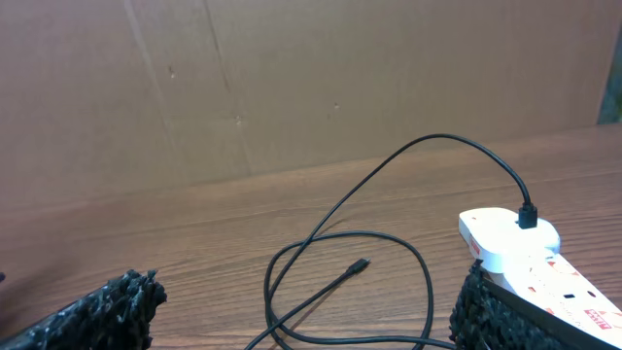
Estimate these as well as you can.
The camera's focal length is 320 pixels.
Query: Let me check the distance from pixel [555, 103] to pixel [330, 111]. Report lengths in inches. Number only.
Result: 16.0
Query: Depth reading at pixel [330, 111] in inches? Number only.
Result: 23.4
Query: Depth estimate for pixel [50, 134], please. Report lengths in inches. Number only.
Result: 25.6
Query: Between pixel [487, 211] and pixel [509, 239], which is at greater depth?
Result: pixel [487, 211]
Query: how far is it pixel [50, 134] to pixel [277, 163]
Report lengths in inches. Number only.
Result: 18.9
